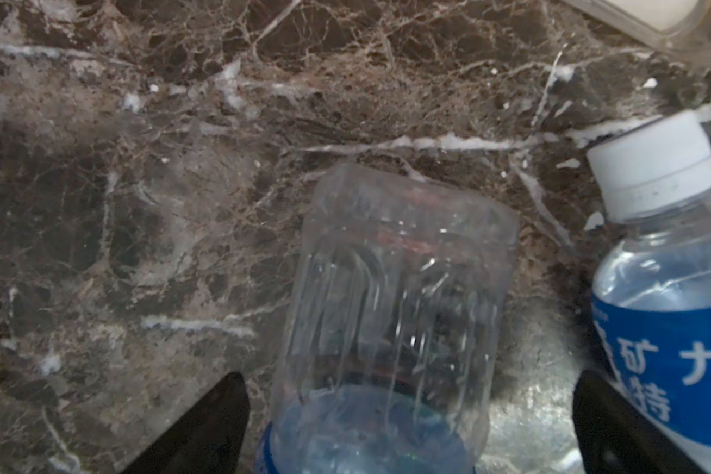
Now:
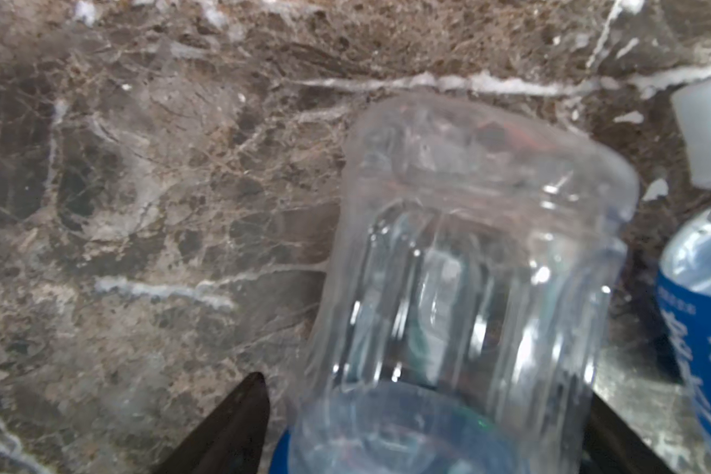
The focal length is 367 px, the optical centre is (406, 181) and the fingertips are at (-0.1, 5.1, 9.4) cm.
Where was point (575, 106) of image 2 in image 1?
[525, 156]
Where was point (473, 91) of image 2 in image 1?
[442, 149]
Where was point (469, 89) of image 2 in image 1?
[439, 148]
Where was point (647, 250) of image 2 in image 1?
[590, 271]
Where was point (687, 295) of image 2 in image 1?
[603, 306]
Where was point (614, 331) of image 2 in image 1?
[569, 340]
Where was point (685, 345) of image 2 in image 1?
[608, 346]
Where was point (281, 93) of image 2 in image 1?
[289, 159]
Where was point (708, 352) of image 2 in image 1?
[619, 349]
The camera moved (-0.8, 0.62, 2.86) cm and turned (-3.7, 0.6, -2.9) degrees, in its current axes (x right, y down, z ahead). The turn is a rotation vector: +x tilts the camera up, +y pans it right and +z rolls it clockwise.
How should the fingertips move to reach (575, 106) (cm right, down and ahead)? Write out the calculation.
Match in image 1: (525, 156)
Lens distortion: small
Corrected for the turn = (525, 156) rotated by (3.7, -0.6, 2.9) degrees = (523, 138)
Shift in x = 523 - 575 = -52 px
Pixels from centre = 523 - 406 = 117 px
Depth = (focal length * move right - pixels from centre * move ahead) / shift = (367 * (-0.8) - 117 * 2.86) / (-52) = (-293.6 - 334.62) / (-52) = -628.22 / (-52) = 12.1 cm
Right of the camera ≈ 5.6 cm
Down from the camera ≈ -2.3 cm
From the fingertips = (right, down, depth) - fingertips = (5.6, -2.3, 12.1) - (-0.1, 5.1, 9.4) = (5.7, -7.4, 2.7) cm
Between the fingers? no
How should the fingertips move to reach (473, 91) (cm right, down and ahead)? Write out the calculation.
Match in image 1: (442, 149)
Lens distortion: small, but non-square pixels can throw off triangulation
Depth ≈ 11.9 cm
Right of the camera = (x - centre x) * depth / focal length = (473 - 406) * 11.9 / 367 = 2.2 cm
Down from the camera = (y - centre y) * depth / focal length = (91 - 181) * 11.9 / 367 = -2.9 cm
From the fingertips = (right, down, depth) - fingertips = (2.2, -2.9, 11.9) - (-0.1, 5.1, 9.4) = (2.3, -8.0, 2.5) cm
Between the fingers? no
